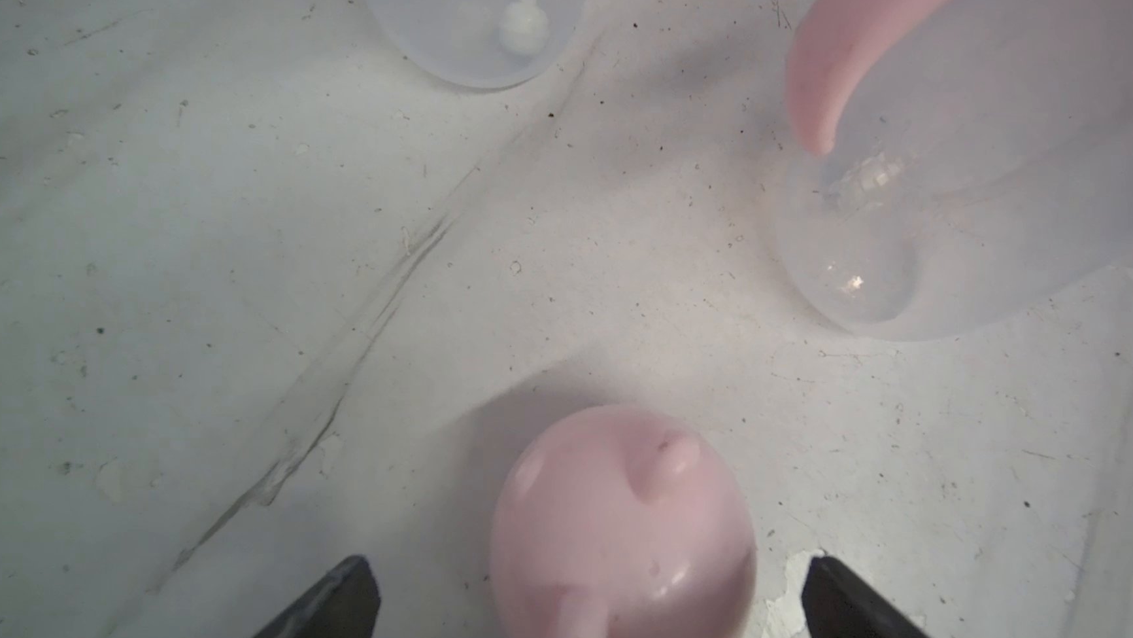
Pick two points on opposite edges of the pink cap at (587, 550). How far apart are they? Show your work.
True span: about 6.0 cm
Edge pixels: (493, 520), (752, 602)
Span in the image = sqrt((752 - 493)^2 + (602 - 520)^2) = 272 px
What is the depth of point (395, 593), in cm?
12.2
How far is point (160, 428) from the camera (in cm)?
12.5
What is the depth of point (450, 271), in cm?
14.8
